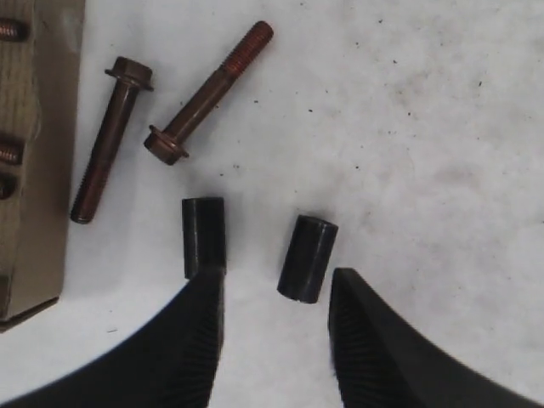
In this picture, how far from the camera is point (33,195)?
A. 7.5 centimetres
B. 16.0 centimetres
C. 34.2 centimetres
B
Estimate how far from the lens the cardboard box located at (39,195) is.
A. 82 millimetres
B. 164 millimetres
B
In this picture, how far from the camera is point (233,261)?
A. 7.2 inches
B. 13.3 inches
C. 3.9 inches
A
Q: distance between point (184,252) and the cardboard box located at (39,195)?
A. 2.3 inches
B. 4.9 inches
A
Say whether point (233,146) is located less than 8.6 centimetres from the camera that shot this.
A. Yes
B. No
B
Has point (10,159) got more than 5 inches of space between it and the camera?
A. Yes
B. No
A
